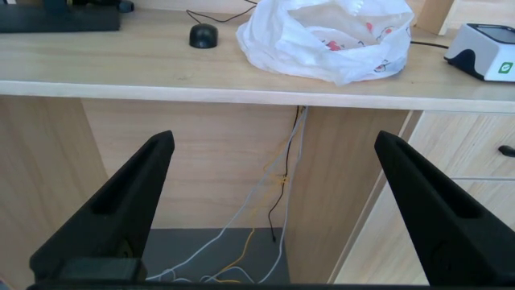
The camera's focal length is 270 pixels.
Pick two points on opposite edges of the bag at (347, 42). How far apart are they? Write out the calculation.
Physical span ≈ 29.3 cm
Edges: (238, 42), (409, 42)
Span in pixels = 409 − 238 = 171 px
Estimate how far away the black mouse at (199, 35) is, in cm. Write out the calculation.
Physical span ≈ 5.0 cm
Edges: (190, 35), (217, 35)
Span in pixels = 217 − 190 = 27 px
Distance = focal length × physical span ÷ span in pixels = 270 × 5.0 ÷ 27 = 50.0 cm
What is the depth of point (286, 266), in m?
1.19
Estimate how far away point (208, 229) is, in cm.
127.1
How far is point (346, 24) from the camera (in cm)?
54.6
